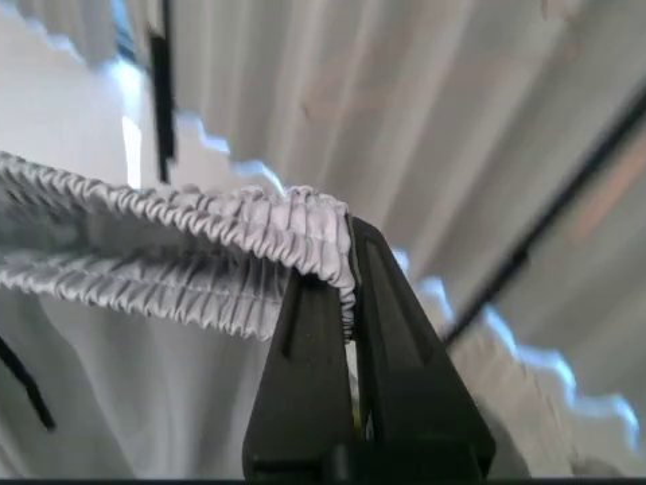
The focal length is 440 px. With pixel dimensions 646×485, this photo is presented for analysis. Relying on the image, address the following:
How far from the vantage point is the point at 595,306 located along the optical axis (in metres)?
1.218

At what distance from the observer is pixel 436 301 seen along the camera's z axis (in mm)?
1500

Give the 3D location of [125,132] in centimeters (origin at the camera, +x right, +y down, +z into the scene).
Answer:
(-80.4, -44.6, 173.5)

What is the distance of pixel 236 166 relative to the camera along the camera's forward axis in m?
1.720

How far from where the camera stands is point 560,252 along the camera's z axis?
1201 millimetres

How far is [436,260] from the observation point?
141.8cm

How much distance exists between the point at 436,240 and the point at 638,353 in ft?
1.969

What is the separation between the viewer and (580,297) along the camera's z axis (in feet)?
4.000

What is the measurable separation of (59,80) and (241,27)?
40.01 inches

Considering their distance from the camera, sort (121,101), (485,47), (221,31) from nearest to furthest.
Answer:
1. (485,47)
2. (221,31)
3. (121,101)

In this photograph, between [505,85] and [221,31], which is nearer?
[505,85]

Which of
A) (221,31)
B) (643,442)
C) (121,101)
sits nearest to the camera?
(643,442)

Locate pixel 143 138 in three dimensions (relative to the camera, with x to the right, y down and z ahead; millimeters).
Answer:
(-726, -421, 1725)

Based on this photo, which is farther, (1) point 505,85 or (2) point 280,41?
(2) point 280,41

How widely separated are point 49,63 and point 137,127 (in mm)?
615

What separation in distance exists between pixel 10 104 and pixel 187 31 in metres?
0.801

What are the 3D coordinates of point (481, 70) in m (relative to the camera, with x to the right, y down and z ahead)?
(0.387, -0.422, 1.087)

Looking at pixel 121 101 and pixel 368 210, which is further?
pixel 121 101

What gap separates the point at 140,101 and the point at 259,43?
2.491ft

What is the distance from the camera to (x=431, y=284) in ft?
4.908

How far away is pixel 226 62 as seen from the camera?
1.566 m

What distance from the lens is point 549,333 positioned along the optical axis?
1.334 m

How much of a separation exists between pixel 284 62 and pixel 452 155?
62.4 cm
